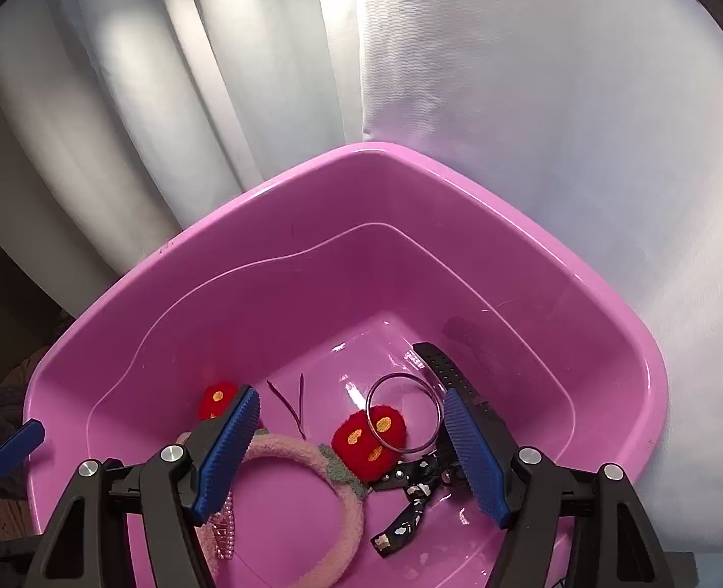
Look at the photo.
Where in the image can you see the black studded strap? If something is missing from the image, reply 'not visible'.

[452, 373]

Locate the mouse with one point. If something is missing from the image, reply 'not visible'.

not visible

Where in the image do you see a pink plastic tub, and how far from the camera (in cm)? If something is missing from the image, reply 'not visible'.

[198, 276], 19.8 cm

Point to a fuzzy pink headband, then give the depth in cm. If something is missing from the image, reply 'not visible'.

[345, 520], 19.7 cm

